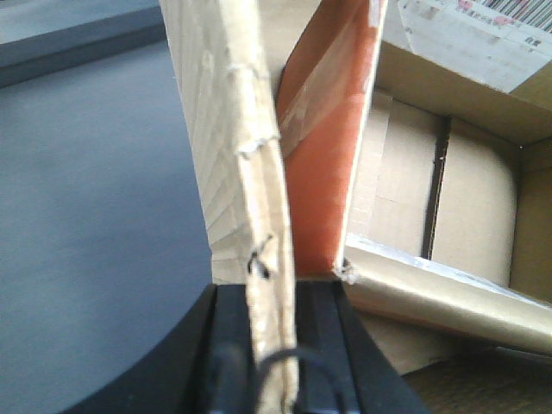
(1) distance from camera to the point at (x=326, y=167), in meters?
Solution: 0.128 m
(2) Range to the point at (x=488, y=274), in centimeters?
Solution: 31.0 cm
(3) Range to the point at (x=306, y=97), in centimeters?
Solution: 17.5 cm
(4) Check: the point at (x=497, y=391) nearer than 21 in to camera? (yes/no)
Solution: Yes
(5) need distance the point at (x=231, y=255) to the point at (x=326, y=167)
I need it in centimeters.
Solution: 3.9 cm
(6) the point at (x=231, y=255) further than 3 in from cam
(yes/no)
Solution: Yes
